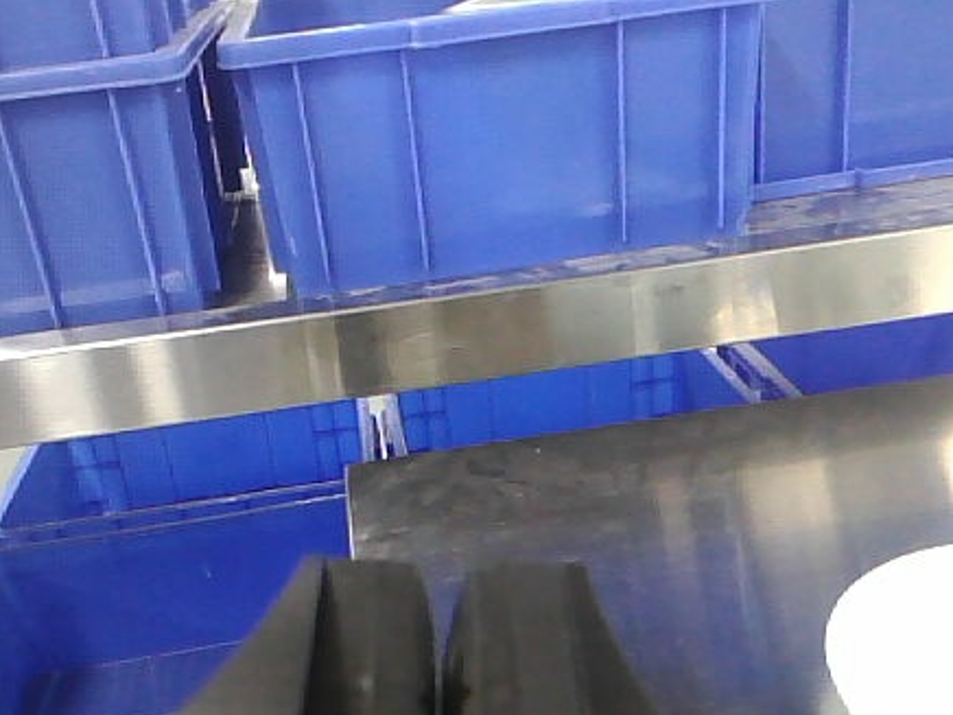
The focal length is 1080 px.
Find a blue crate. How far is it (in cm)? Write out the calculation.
Pixel: (427, 145)
Edge pixels: (252, 148), (755, 88)
Apparent span = √((755 - 252)² + (148 - 88)²) = 507 px
Physical span ≈ 31.8 cm
Depth = focal length × physical span / apparent span = 1080 × 31.8 / 507 = 67.7 cm
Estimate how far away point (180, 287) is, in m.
0.682
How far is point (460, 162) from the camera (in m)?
0.682
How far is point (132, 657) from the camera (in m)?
1.192
